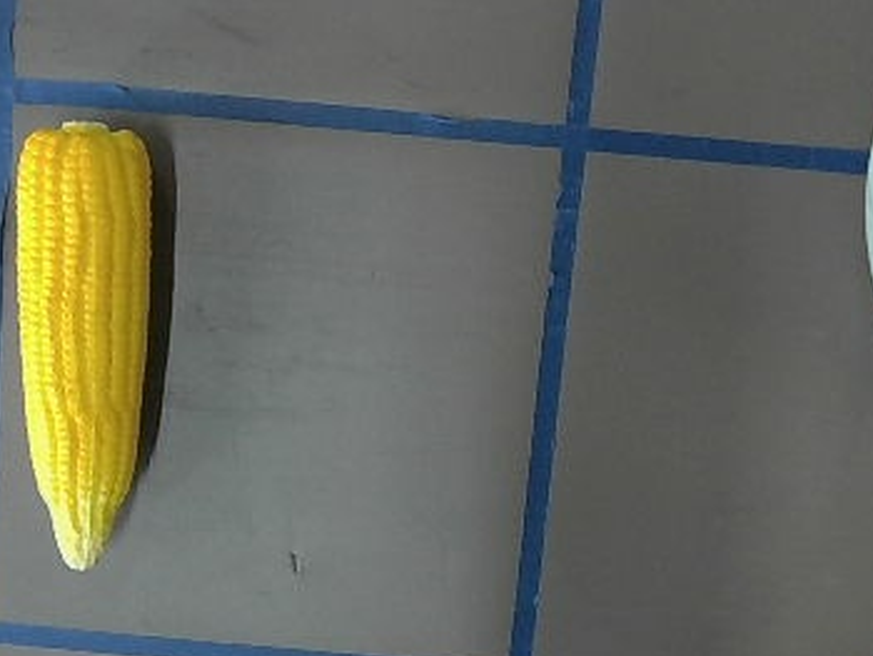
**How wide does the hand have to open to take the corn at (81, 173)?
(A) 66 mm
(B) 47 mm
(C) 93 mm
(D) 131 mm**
B

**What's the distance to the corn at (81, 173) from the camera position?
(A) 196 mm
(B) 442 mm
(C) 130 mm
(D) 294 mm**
B

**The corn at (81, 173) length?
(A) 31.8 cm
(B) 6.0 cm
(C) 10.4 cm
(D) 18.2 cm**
D

